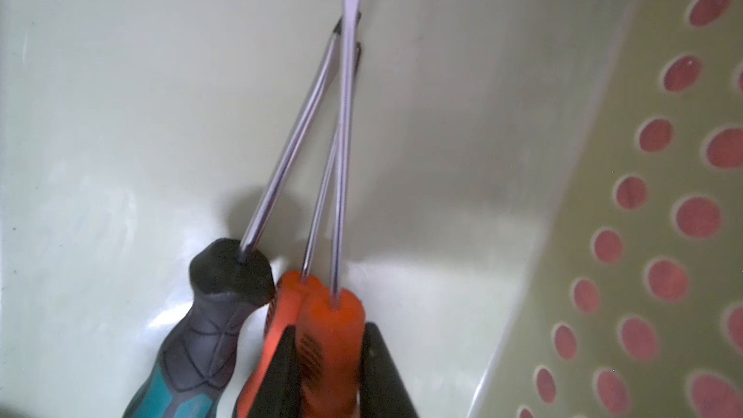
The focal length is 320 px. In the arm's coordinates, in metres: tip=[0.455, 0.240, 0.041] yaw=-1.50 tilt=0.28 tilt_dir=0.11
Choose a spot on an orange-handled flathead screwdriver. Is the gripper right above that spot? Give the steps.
Orange-handled flathead screwdriver: pixel (329, 356)
Where the gripper would land: (337, 345)
Offset right in the picture ≈ -0.001 m
Offset up in the picture ≈ 0.011 m, after correcting for the viewing angle (in raw pixels, the point is below the landing spot)
Picture right, in the arm's axes = (cos(yaw), sin(yaw)) = (cos(-1.50), sin(-1.50)) = (0.071, -0.997)
Picture up, in the arm's axes = (-sin(yaw), cos(yaw)) = (0.997, 0.071)
Move = offset right × picture right + offset up × picture up = -0.001 × (0.071, -0.997) + 0.011 × (0.997, 0.071) = (0.011, 0.002) m
New position = tip + move = (0.455, 0.240) + (0.011, 0.002) = (0.466, 0.242) m
Length of the move = √(0.011² + 0.002²) = 0.011 m
Lined up (within 0.02 m)? 0.011 < 0.02, so yes
